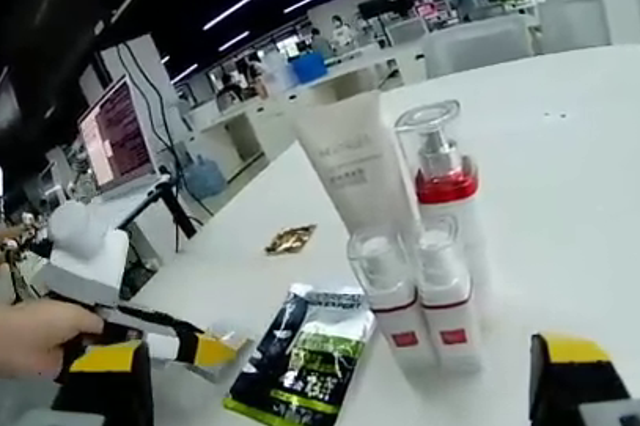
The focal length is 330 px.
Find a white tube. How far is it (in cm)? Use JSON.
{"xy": [348, 142], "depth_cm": 19.6}
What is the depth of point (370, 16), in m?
4.519
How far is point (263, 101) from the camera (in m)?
2.850
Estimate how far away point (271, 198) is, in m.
0.642
